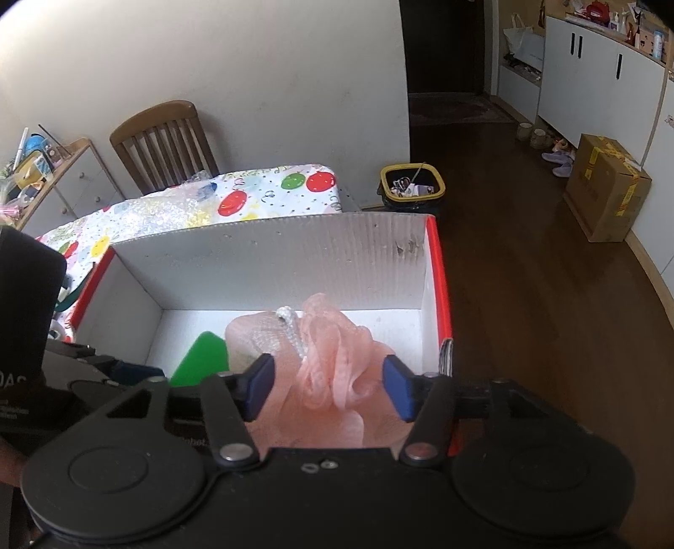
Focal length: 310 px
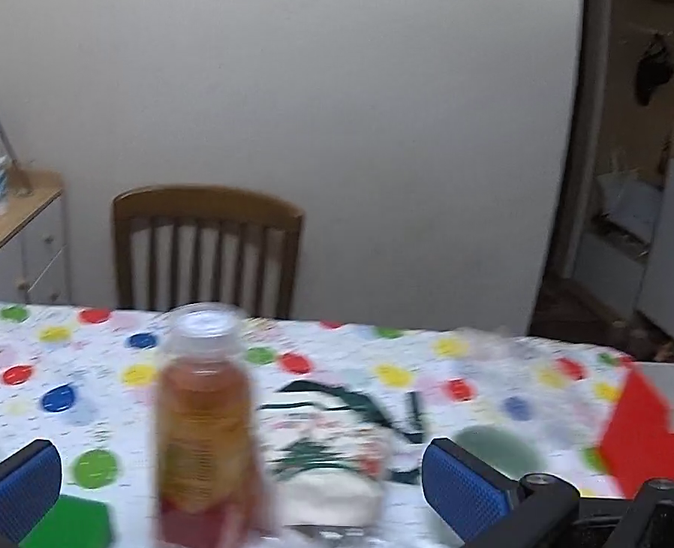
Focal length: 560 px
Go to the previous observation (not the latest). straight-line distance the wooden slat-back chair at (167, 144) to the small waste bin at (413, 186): 39 inches
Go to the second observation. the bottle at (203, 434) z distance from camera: 12 inches
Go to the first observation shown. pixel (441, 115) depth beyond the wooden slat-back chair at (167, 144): 39 inches
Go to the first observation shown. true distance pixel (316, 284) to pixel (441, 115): 93 inches
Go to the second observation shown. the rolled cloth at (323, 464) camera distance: 16 inches
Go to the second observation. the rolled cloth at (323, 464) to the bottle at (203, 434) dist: 5 inches
